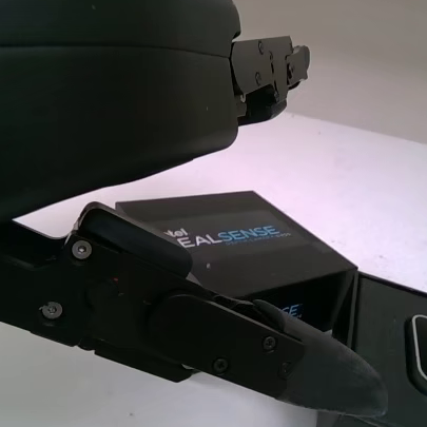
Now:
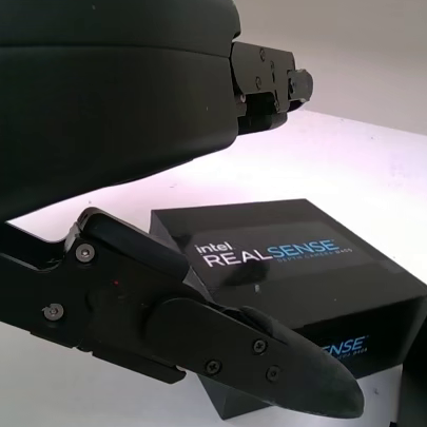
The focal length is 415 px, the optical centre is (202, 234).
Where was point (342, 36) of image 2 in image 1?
[291, 37]
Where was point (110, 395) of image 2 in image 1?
[82, 361]
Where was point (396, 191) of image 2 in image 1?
[338, 182]
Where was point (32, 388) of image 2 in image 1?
[12, 357]
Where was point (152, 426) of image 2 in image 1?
[120, 384]
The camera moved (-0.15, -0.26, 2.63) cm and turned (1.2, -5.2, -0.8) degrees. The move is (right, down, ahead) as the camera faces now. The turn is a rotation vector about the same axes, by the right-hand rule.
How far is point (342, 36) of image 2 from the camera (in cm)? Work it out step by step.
In image 1: (291, 37)
Lens distortion: small
Without the rotation = (291, 37) rotated by (-1.2, 5.2, 0.8) degrees = (333, 44)
Shift in x = 333 − 342 = -9 px, too small to triangulate
Depth ≈ 44.7 cm
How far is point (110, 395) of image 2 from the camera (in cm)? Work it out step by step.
In image 1: (82, 361)
Lens distortion: small
Without the rotation = (82, 361) rotated by (-1.2, 5.2, 0.8) degrees = (119, 366)
Shift in y = 366 − 395 = -29 px
Pixels from centre = 366 − 234 = 132 px
Depth = (focal length × move down − pixels from centre × move ahead) ÷ shift = (415 × (-0.26) − 132 × 2.63) ÷ (-29) = (-107.9 − 347.16) ÷ (-29) = -455.06 ÷ (-29) = 15.7 cm
